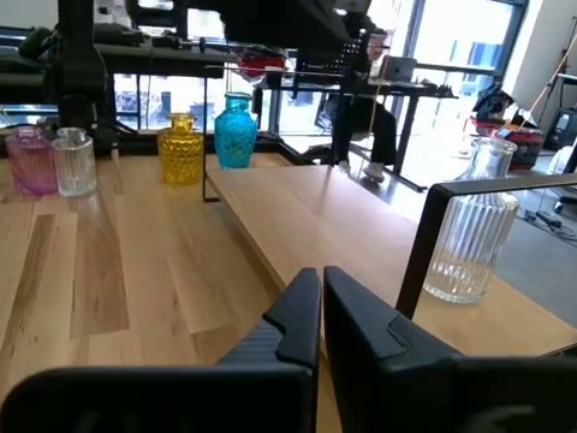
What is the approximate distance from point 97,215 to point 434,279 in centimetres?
39.4

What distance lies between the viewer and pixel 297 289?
0.088m

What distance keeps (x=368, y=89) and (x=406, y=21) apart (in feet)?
5.829

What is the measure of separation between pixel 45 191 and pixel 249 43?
405 millimetres

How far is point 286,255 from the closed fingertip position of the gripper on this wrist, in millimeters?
251

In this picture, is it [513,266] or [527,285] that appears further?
[513,266]

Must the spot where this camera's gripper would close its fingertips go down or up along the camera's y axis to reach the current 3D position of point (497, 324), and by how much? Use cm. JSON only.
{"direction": "down", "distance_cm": 6.4}

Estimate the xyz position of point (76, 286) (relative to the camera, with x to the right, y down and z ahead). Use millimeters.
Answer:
(-195, 65, 354)

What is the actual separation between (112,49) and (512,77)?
15.315 ft

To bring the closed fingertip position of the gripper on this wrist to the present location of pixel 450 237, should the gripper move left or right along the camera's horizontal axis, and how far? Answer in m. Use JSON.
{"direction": "right", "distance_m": 0.116}

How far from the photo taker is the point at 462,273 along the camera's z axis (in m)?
0.307

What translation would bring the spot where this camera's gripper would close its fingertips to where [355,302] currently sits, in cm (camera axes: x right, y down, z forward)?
(0.4, -0.1, -2.9)

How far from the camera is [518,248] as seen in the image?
8.132 ft

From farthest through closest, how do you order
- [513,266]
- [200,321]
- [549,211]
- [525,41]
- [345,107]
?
[525,41] → [549,211] → [345,107] → [513,266] → [200,321]

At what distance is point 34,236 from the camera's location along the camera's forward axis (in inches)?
16.56

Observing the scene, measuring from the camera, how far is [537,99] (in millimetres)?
4503

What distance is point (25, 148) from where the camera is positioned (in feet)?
1.607

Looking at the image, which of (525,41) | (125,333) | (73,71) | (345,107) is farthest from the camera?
(525,41)

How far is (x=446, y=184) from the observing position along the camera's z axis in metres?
0.161

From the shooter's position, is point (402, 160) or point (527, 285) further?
point (402, 160)

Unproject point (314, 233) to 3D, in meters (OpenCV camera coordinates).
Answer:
(0.027, 0.018, 0.402)

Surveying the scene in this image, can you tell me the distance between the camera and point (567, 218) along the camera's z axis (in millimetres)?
2979

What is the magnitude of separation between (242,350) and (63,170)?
53.8 cm

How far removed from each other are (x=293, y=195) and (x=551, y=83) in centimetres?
488.1

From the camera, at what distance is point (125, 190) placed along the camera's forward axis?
1.836 feet

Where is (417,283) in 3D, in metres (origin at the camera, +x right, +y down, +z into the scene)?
(0.059, 0.030, 0.177)

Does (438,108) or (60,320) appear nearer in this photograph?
(60,320)
